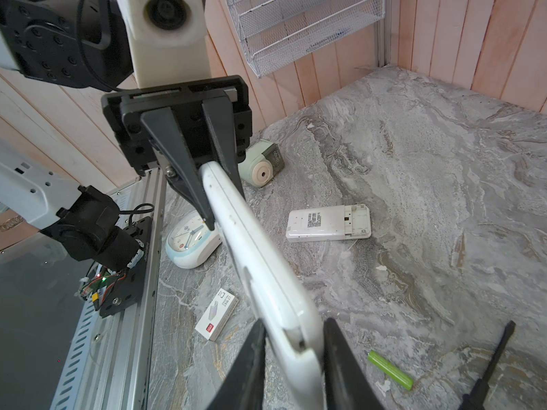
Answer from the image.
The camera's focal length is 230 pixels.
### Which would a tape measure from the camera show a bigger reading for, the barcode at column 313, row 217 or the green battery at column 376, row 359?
the barcode

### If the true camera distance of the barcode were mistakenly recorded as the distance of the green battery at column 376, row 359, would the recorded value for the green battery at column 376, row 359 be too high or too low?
too high

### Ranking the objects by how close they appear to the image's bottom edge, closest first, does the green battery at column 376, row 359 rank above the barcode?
yes

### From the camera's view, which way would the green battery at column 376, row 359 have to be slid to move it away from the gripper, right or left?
right

